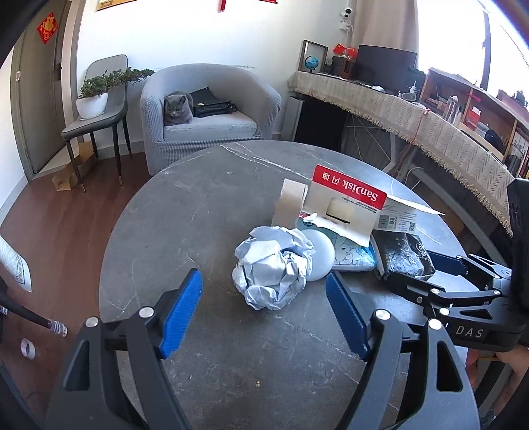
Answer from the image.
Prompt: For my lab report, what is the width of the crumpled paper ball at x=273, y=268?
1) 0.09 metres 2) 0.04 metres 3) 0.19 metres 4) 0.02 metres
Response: 2)

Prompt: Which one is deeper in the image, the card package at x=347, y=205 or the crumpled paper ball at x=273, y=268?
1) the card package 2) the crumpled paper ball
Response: 1)

